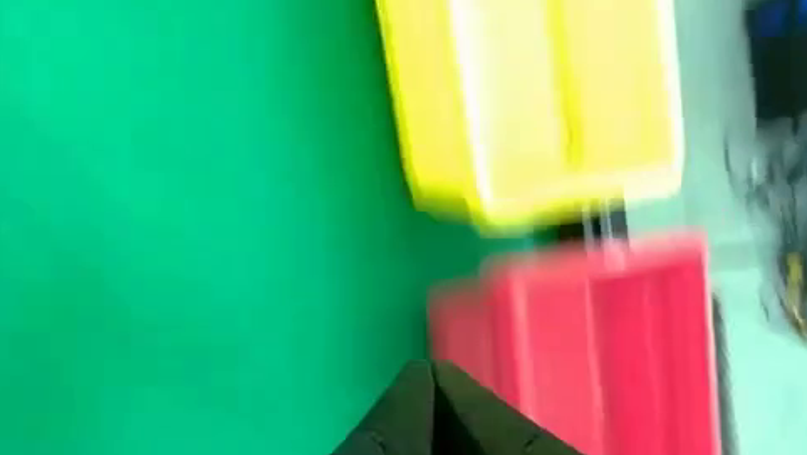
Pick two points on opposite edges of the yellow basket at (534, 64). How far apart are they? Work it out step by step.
Actual size ≈ 12.3 cm
Edges: (395, 106), (680, 106)
Size in the image = 680 − 395 = 285 px
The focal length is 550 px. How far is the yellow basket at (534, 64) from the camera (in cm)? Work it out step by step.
Distance from the camera = focal length × actual size ÷ size in the image = 550 × 12.3 ÷ 285 = 23.7 cm
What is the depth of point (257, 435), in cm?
21.3
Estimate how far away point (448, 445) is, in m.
0.09
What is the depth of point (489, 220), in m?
0.20
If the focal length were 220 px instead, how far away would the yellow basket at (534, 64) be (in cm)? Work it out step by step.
Distance from the camera = focal length × actual size ÷ size in the image = 220 × 12.3 ÷ 285 = 9.5 cm
